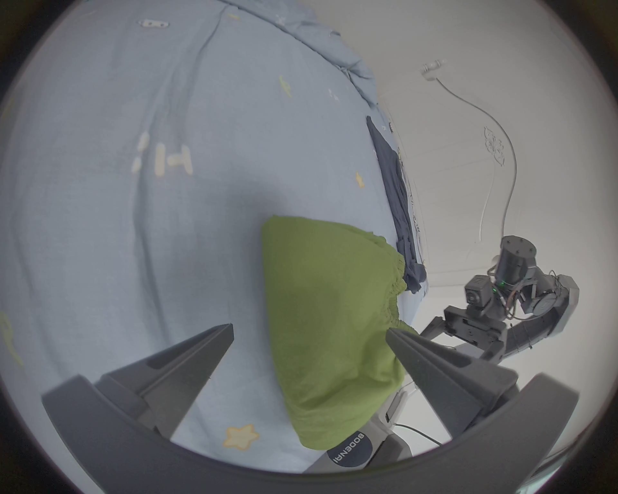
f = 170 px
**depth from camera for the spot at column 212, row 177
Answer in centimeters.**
Roughly 11.9cm

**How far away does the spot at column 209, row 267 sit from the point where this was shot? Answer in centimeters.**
Roughly 11.0cm

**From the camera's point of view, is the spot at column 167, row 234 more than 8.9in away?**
No

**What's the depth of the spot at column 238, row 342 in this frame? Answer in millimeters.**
Roughly 116mm

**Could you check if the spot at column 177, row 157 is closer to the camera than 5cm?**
No

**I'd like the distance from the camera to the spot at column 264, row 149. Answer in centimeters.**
Roughly 16.1cm

